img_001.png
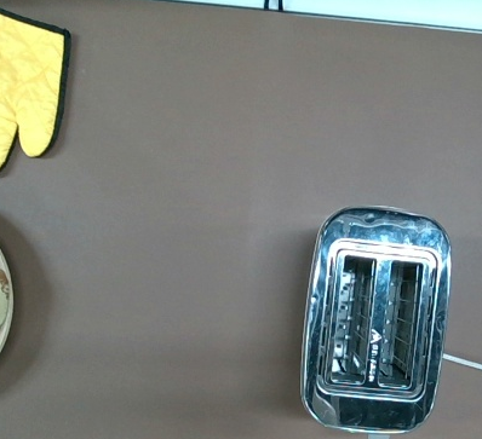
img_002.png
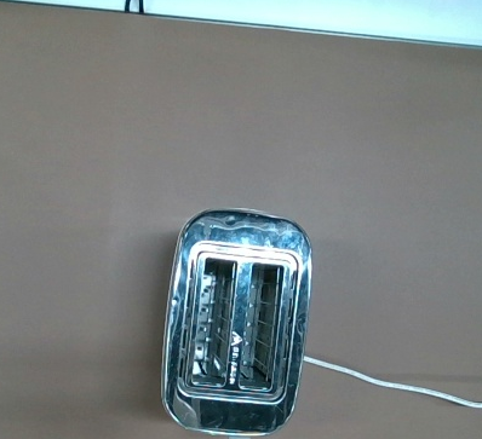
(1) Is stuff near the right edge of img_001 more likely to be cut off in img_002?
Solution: No.
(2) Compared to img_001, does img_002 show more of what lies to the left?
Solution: No.
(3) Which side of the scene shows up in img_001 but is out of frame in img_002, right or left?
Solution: Left.
